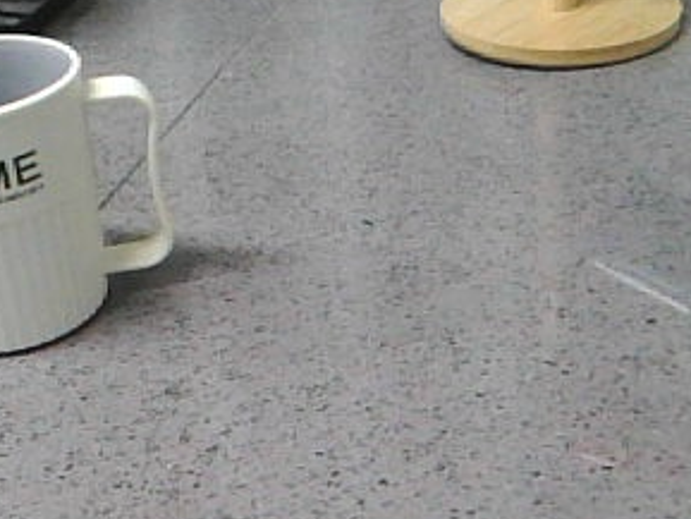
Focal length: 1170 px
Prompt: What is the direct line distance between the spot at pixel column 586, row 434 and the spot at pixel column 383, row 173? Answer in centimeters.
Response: 19.6

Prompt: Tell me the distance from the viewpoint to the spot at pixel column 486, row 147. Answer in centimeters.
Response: 55.2

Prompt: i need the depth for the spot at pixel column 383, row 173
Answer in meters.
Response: 0.536

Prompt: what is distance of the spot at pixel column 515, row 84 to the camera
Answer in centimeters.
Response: 61.3

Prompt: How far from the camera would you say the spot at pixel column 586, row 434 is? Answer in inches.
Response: 14.7

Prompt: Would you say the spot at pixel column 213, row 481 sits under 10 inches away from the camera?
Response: no

